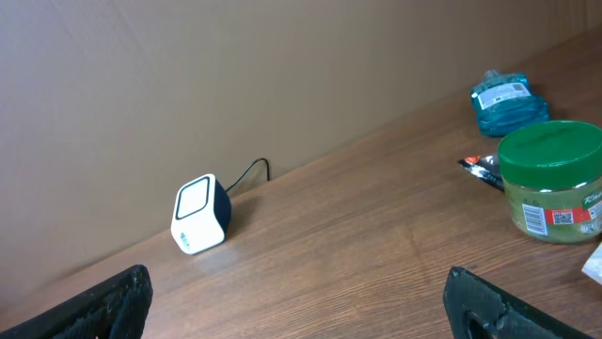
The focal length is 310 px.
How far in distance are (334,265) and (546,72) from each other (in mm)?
474

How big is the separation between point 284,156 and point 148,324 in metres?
0.374

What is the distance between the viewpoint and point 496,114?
410 mm

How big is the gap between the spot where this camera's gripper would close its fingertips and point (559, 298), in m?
0.240

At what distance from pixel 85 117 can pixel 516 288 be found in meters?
0.723

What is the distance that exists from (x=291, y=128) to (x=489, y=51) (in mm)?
398

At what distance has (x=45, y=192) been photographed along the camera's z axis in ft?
2.184

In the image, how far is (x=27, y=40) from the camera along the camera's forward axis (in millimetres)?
538

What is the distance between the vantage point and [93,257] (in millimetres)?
742

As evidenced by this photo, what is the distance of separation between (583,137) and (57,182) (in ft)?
2.801

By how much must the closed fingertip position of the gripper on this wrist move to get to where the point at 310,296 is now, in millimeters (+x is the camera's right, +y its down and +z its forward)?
(14, 106, 243)

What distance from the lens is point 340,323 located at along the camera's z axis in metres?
0.292

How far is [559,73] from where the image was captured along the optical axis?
1.552 feet

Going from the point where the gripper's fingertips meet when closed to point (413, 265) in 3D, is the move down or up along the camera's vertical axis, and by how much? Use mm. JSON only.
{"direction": "down", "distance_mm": 62}

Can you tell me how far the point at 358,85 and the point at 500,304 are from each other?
0.553m

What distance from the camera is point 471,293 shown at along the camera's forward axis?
0.263 feet

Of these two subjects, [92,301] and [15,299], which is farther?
[15,299]

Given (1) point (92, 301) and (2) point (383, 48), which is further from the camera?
(2) point (383, 48)

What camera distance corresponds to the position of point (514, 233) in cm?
28.4

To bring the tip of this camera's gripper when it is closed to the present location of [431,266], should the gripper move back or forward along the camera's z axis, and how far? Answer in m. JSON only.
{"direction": "forward", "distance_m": 0.201}

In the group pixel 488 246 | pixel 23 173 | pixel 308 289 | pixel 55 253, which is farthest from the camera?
pixel 55 253

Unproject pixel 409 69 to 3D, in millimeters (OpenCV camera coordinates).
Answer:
(210, -188, 573)

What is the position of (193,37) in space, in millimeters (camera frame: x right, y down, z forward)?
(-187, -235, 543)

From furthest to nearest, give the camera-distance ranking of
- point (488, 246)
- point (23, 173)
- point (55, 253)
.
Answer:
point (55, 253) → point (23, 173) → point (488, 246)

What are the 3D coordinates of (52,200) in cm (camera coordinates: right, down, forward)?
(-54.9, 6.9, 67.4)

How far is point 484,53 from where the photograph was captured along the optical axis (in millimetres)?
563
